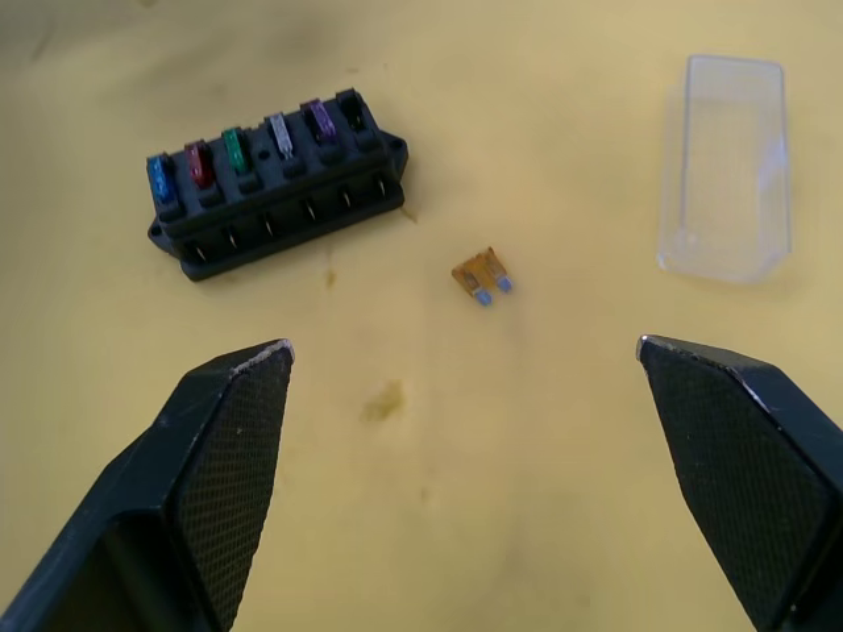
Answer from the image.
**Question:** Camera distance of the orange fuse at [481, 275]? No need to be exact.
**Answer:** Around 0.19 m

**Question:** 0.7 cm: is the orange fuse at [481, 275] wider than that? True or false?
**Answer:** True

